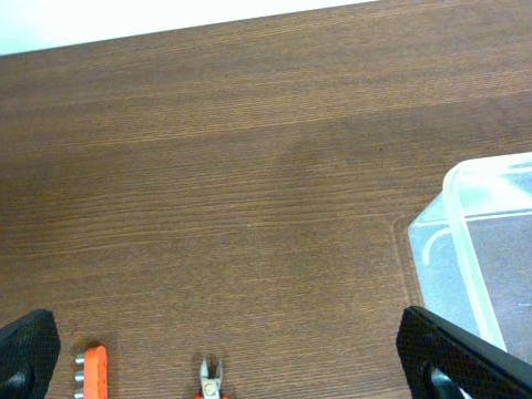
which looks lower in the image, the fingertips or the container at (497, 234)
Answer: the fingertips
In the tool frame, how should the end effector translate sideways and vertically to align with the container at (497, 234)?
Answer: 0.223 metres to the right, 0.084 metres down
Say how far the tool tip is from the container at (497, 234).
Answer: 0.301 metres
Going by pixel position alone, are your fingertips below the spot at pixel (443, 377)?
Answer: no
